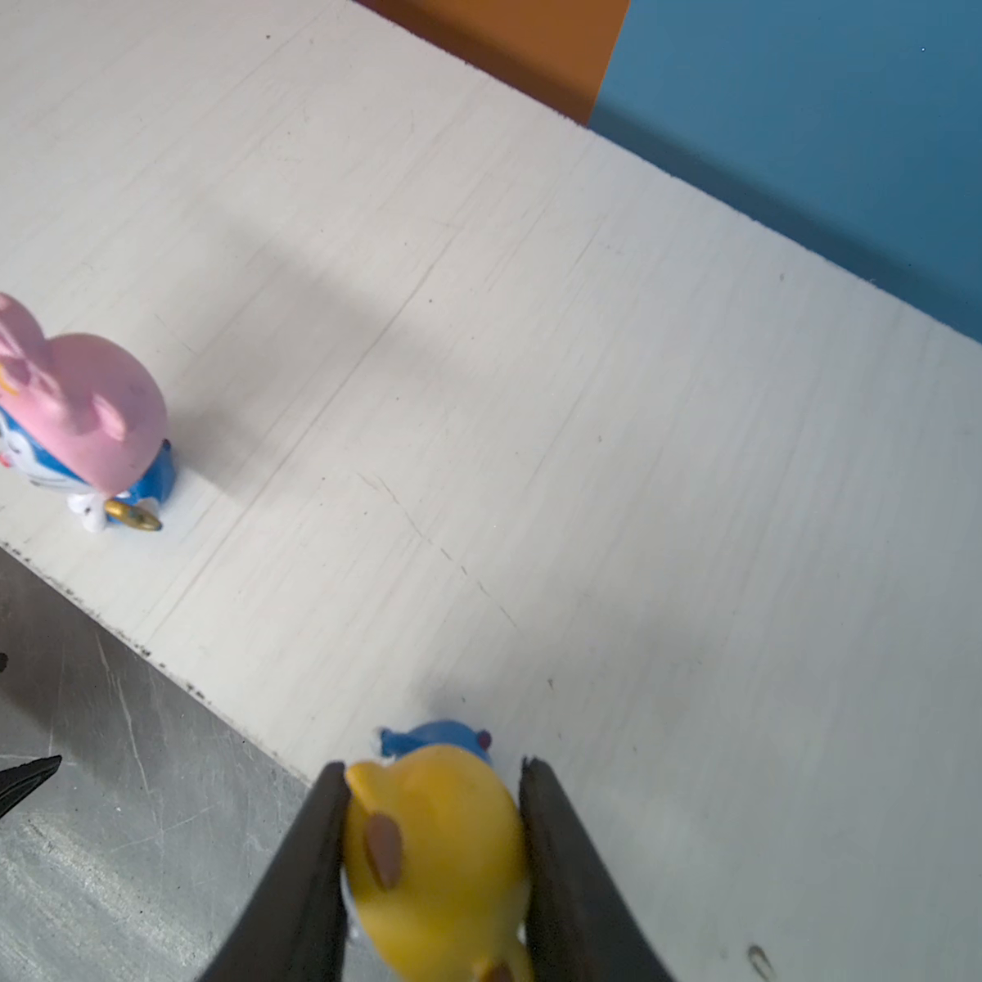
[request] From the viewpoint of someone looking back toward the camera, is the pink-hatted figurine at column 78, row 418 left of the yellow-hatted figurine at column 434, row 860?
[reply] No.
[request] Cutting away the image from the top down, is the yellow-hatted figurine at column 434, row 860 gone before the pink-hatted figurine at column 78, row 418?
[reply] No.
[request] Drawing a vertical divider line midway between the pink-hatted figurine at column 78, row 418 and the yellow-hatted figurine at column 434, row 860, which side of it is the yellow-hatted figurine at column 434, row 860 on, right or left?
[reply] Right.
